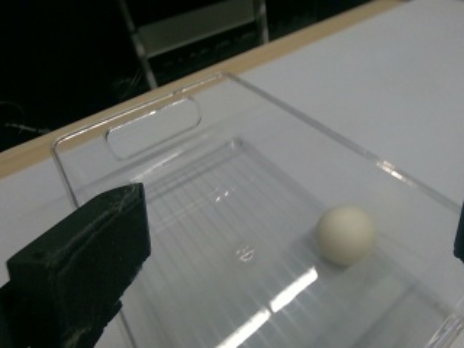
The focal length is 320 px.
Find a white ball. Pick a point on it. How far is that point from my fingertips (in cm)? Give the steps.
Where the fingertips would meet: pixel (300, 195), depth ≈ 11.4 cm
White ball: pixel (345, 225), depth ≈ 21.2 cm
Ahead = object depth - fingertip depth = 21.2 - 11.4 = 9.8 cm
Right of the fingertips ≈ 3.9 cm
Down from the fingertips ≈ 2.7 cm
Straight-line distance = √(ahead² + right² + down²) = √(9.8² + 3.9² + 2.7²) = 10.9 cm
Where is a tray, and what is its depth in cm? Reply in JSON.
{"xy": [242, 167], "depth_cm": 32.0}
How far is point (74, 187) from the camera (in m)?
0.322
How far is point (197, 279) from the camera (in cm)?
23.7
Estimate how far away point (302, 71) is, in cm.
45.3
